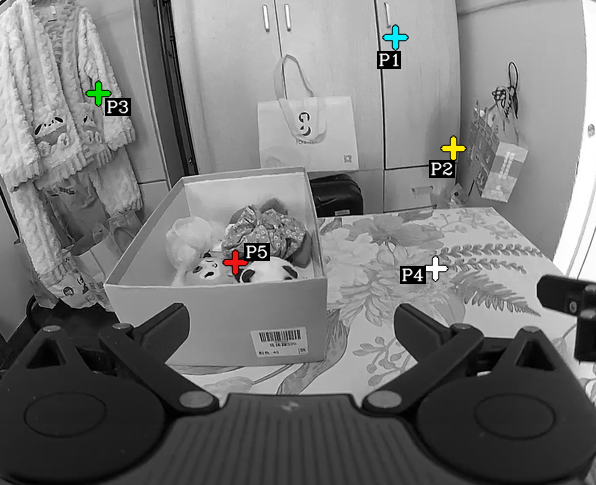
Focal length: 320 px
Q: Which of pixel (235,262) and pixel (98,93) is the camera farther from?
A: pixel (98,93)
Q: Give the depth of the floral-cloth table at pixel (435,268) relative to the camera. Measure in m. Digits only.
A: 0.433
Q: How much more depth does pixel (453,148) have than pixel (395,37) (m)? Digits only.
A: 0.241
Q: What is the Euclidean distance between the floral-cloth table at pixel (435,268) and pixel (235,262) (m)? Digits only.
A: 0.281
